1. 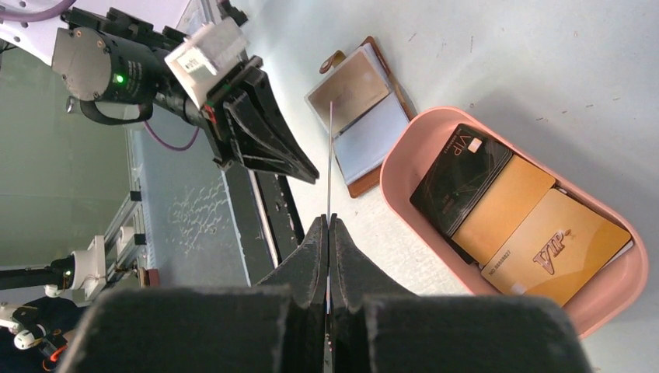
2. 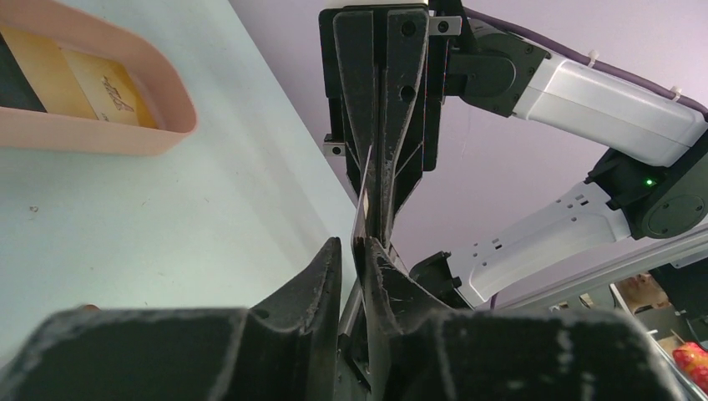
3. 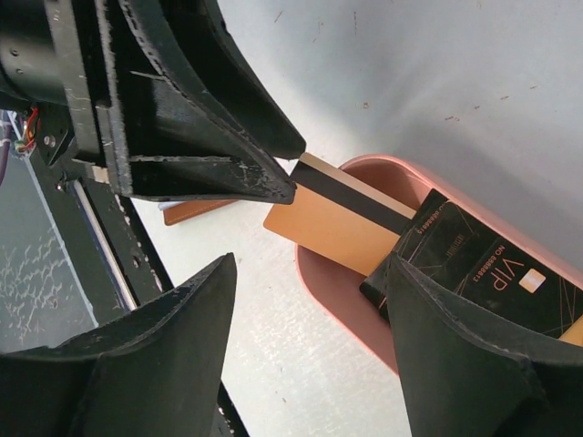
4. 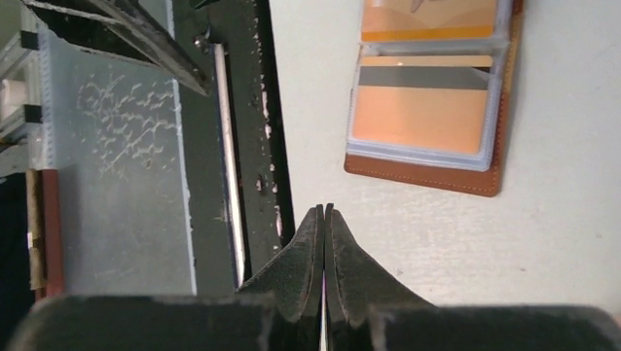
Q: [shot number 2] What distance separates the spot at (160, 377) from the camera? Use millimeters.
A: Looks like 30 mm.
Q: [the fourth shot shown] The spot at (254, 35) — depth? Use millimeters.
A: I'd estimate 357 mm.
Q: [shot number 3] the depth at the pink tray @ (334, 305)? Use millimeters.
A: Roughly 244 mm.
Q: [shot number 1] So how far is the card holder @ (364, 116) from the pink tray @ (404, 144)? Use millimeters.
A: Estimated: 85 mm.
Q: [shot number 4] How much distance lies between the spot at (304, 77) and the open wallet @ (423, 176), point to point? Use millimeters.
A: The distance is about 128 mm.
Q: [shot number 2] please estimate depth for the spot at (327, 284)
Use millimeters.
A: About 94 mm.
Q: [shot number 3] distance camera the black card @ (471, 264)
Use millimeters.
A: 216 mm from the camera.
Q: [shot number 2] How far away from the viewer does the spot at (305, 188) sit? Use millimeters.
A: It's roughly 562 mm from the lens.
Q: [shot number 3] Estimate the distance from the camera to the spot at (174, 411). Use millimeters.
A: Around 84 mm.
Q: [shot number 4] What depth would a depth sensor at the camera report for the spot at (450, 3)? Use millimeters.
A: I'd say 230 mm.
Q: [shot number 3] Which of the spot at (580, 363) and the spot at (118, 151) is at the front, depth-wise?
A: That's the spot at (580, 363).
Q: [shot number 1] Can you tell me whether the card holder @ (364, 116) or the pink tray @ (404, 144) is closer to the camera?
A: Should be the pink tray.
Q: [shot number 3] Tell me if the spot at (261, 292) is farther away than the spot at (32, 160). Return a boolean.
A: false
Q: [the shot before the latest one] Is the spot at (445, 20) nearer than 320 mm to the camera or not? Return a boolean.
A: true
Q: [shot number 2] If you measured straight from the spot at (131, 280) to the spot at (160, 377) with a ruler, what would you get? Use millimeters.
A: Best guess: 256 mm.
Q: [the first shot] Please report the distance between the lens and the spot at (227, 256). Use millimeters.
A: The camera is 545 mm from the spot at (227, 256).
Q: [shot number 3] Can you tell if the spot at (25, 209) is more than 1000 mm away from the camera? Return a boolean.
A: false
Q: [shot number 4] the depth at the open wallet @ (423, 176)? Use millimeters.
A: Looks like 252 mm.
